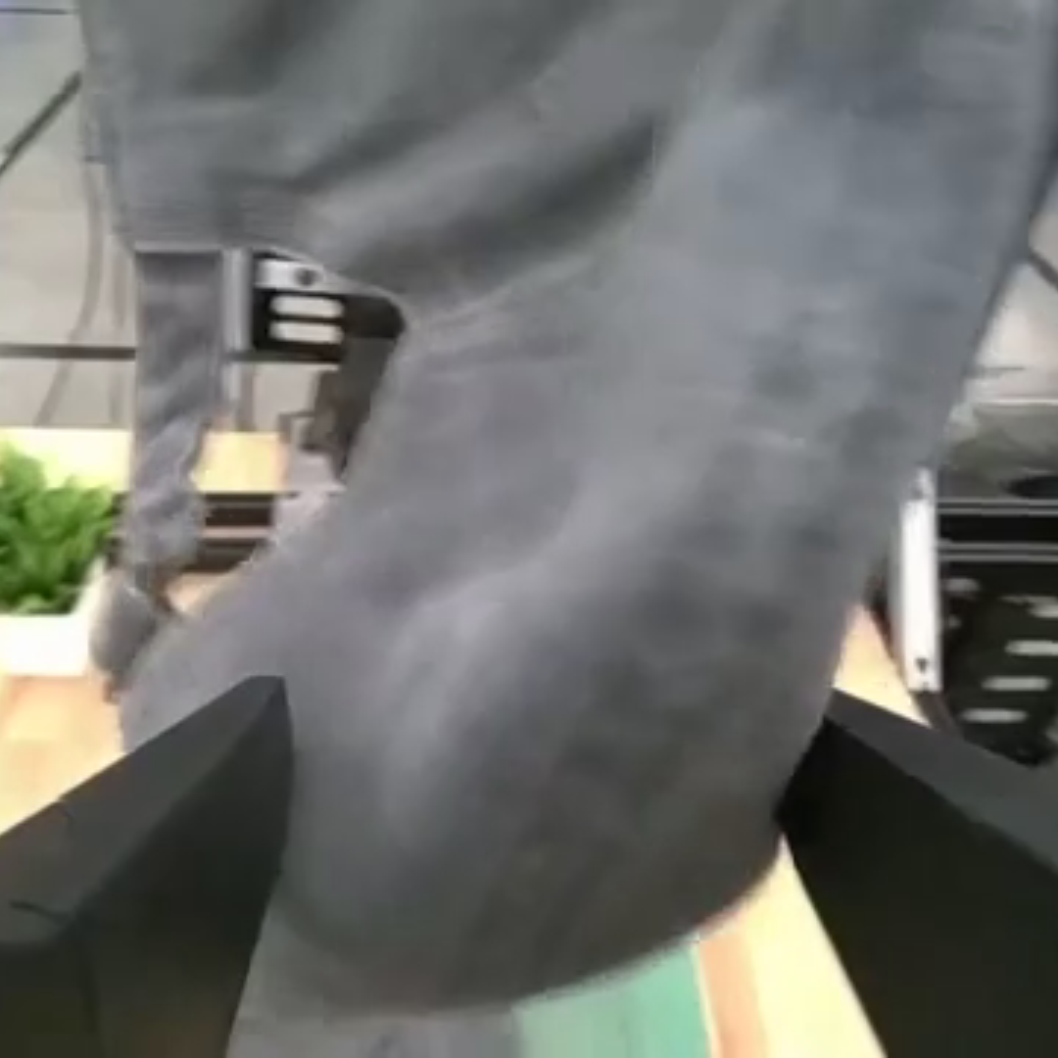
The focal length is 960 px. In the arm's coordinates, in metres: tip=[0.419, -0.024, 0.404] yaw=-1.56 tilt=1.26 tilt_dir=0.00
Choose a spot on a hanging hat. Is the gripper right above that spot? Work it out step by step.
Hanging hat: at (595, 468)
Going straight down, the gripper lands at: (513, 705)
Gap right in the picture ≈ 0.005 m
Gap up in the picture ≈ 0.001 m
Picture right, in the arm's axes = (cos(yaw), sin(yaw)) = (cos(-1.56), sin(-1.56)) = (0.011, -1.000)
Picture up, in the arm's axes = (-sin(yaw), cos(yaw)) = (1.000, 0.011)
Move = gap right * picture right + gap up * picture up = 0.005 * (0.011, -1.000) + 0.001 * (1.000, 0.011) = (0.001, -0.005) m
Target = tip + move = (0.419, -0.024) + (0.001, -0.005) = (0.420, -0.029) m
Length of the move = sqrt(0.001^2 + (-0.005)^2) = 0.005 m
Lined up (within 0.02 m)? 0.005 < 0.02, so yes
